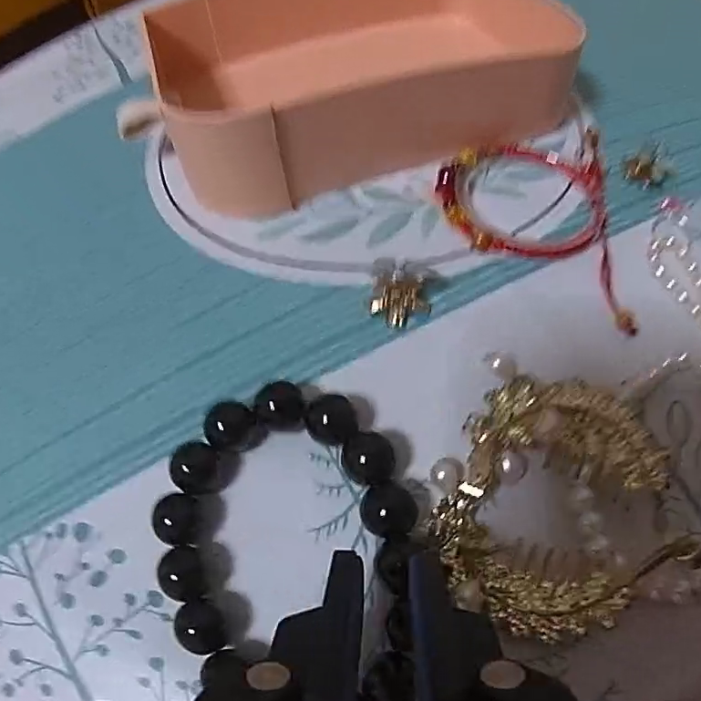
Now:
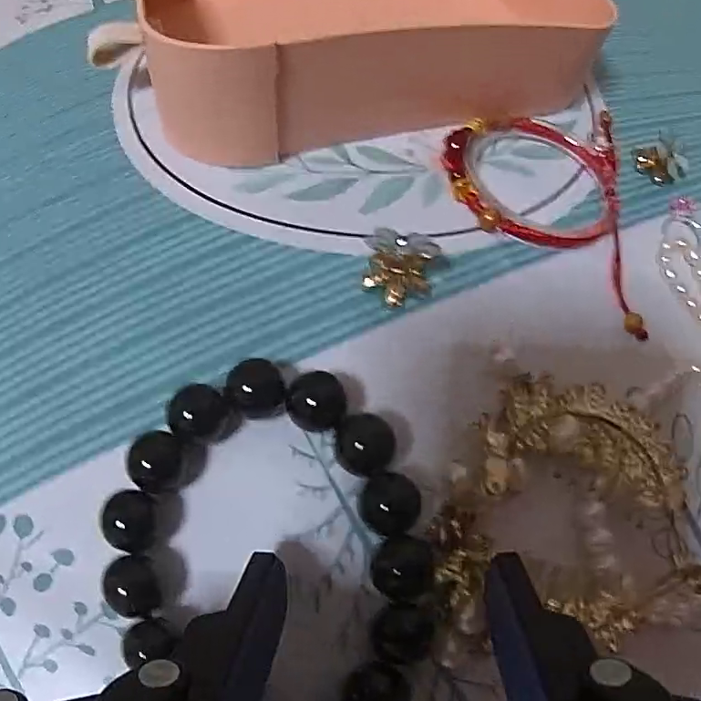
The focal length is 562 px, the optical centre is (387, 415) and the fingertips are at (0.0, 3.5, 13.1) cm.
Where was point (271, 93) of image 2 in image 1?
[276, 151]
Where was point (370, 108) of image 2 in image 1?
[370, 152]
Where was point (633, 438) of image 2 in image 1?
[614, 425]
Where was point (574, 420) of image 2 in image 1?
[555, 414]
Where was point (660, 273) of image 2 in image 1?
[650, 271]
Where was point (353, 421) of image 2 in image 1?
[360, 438]
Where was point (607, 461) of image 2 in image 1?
[592, 449]
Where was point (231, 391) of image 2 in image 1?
[258, 408]
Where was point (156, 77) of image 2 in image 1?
[178, 145]
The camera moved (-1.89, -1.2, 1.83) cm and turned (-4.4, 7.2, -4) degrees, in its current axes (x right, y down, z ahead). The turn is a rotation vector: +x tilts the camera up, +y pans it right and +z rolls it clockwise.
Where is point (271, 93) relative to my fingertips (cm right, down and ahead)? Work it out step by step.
In image 1: (276, 151)
Lens distortion: too large to triangulate
Depth by eye ~ 14.5 cm
Right of the camera ~ -3.5 cm
Down from the camera ~ -9.6 cm
From the fingertips = (right, down, depth) - fingertips = (-3.5, -9.6, 14.5) - (0.0, 3.5, 13.1) = (-3.5, -13.1, 1.4) cm
If I closed now, would that point be between the fingertips? no
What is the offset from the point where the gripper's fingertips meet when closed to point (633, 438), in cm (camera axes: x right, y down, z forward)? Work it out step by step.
In image 1: (614, 425)
Lens distortion: significant, but it mostly cancels in the depth
Corrected for the turn = (614, 425) rotated by (4.4, -7.2, 4) degrees = (536, 395)
Disparity in x = 536 - 633 = -97 px
Pixels from centre = 536 - 387 = 149 px
Depth = (focal length * move right - pixels from centre * move ahead) / disparity = (562 * (-1.89) - 149 * 1.83) / (-97) = (-1062.18 - 272.67) / (-97) = -1334.85 / (-97) = 13.8 cm
Right of the camera ~ 6.4 cm
Down from the camera ~ 0.6 cm
From the fingertips = (right, down, depth) - fingertips = (6.4, 0.6, 13.8) - (0.0, 3.5, 13.1) = (6.4, -2.9, 0.7) cm
If I closed now, would that point be between the fingertips? no
